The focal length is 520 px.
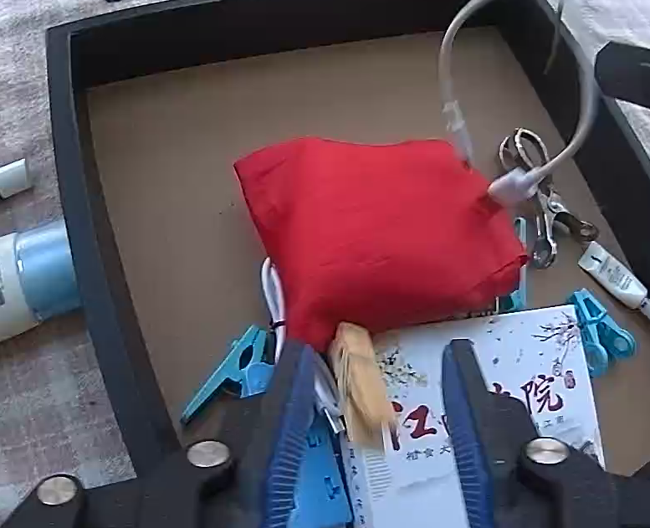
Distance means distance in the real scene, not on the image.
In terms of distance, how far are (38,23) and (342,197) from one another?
9.29 inches

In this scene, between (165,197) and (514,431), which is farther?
(165,197)

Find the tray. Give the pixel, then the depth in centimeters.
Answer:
(76, 171), 19.8 centimeters

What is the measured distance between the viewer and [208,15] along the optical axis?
0.247 metres

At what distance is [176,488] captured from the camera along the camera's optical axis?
0.072m

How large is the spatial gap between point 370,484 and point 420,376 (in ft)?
0.161

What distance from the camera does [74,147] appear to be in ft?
0.658

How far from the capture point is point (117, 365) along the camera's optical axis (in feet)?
0.584

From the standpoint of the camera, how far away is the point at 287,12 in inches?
10.47

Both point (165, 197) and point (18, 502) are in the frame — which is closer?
point (18, 502)

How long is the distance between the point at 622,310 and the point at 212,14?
0.298 m

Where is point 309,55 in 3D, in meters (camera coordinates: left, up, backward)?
(0.011, 0.126, -0.296)

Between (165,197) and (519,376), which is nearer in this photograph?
(519,376)

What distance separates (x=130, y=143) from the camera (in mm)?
255

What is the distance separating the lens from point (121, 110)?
0.260 metres

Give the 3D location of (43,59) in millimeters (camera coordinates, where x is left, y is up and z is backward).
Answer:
(175, 118, -262)

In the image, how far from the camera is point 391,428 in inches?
7.77

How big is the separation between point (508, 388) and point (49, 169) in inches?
9.82
